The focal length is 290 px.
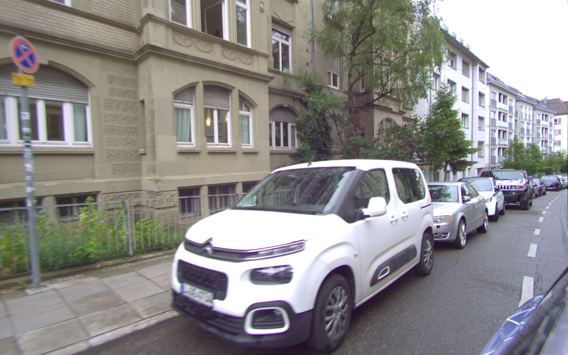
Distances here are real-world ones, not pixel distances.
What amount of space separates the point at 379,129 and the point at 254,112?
7.54 m

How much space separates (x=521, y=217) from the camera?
10801mm

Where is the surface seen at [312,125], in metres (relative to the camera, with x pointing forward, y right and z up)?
(12.01, 1.32, 1.92)

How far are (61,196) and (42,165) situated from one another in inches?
34.5

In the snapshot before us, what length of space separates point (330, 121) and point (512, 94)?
5225 centimetres

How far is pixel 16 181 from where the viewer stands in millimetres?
6610

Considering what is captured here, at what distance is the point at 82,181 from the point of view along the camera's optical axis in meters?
7.38

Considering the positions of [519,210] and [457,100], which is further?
[457,100]

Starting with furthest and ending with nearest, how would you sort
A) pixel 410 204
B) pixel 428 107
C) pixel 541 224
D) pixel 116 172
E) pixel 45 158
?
pixel 428 107
pixel 541 224
pixel 116 172
pixel 45 158
pixel 410 204

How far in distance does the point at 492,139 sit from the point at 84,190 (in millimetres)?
51652

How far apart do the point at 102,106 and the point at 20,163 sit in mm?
2200

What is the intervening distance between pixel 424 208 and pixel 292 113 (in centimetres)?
986

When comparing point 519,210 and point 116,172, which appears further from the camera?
point 519,210

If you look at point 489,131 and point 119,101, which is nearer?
point 119,101

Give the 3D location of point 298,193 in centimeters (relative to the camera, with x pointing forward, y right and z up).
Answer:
(483, 29, -31)

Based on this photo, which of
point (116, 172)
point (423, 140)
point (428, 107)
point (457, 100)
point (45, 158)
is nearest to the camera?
point (45, 158)

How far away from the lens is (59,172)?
7.18 meters

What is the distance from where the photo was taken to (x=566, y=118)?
241 feet

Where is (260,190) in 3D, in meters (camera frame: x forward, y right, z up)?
(4.06, -0.27, -0.22)

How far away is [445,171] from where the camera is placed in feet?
93.8

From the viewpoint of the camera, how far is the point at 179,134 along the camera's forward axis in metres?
8.70

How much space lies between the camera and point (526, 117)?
56.0 m

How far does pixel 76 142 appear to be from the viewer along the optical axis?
7.52 metres
